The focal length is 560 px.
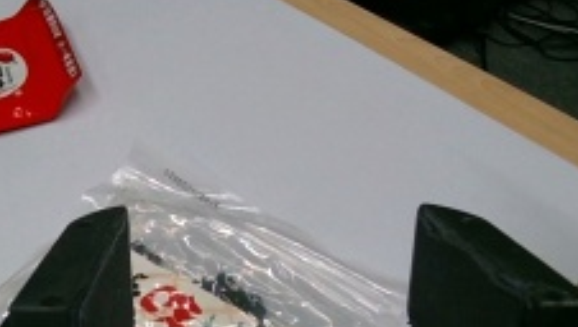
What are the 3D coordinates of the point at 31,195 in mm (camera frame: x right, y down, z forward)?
(-169, 21, 350)

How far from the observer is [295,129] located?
41.4 cm

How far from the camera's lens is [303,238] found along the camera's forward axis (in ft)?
1.110

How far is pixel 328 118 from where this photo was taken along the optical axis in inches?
16.76

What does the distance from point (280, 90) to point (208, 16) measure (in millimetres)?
132

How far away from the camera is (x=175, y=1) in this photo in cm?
54.7

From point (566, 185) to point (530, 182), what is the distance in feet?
0.075

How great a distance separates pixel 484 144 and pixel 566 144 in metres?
0.075

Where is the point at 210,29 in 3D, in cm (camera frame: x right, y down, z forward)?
(-7.2, -12.2, 51.2)

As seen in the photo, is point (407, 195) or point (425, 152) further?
point (425, 152)

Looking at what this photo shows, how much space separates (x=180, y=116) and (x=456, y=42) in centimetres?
156.0

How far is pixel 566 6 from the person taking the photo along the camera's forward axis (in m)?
2.014

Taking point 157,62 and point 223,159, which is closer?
point 223,159

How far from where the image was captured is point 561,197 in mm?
377

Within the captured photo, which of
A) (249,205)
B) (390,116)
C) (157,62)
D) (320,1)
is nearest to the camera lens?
(249,205)

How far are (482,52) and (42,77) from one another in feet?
5.200

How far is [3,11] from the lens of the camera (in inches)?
20.54

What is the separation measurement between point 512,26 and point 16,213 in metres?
1.867

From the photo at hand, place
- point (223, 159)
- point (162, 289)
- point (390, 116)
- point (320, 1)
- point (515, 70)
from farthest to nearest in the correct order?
1. point (515, 70)
2. point (320, 1)
3. point (390, 116)
4. point (223, 159)
5. point (162, 289)

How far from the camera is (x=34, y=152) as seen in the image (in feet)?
1.250

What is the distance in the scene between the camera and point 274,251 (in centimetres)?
32.6

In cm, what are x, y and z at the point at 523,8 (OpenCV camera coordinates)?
(76.8, -50.9, 198.8)

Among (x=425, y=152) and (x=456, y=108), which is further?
(x=456, y=108)
